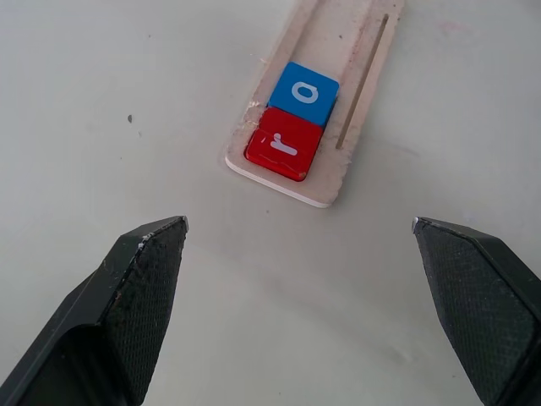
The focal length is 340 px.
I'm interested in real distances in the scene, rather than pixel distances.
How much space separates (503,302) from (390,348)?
83 millimetres

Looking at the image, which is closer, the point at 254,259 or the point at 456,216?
the point at 254,259

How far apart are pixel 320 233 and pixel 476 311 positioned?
0.082m

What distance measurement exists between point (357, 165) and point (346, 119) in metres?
0.026

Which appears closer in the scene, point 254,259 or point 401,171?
point 254,259

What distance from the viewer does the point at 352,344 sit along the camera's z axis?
0.136 m

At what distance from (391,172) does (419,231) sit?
0.245 ft

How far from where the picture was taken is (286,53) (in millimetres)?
184

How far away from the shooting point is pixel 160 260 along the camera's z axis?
0.079m

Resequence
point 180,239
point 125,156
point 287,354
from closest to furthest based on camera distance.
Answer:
1. point 180,239
2. point 287,354
3. point 125,156

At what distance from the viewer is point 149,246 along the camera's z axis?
7.3 cm

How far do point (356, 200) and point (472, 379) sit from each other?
95 mm

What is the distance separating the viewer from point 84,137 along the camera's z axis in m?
0.153

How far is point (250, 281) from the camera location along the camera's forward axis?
0.137 m

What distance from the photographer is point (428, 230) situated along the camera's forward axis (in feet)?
0.308

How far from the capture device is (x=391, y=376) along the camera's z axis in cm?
13.2

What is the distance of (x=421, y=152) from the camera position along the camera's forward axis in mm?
175

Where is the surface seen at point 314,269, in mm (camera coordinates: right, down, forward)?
(19, 28, 144)

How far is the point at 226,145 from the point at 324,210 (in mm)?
56

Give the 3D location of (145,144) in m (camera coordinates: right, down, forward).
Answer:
(-0.059, -0.028, 0.156)

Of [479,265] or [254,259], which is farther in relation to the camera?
[254,259]

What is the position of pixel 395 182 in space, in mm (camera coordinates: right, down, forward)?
(62, -11, 166)

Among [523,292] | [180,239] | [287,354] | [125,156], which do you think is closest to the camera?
[523,292]
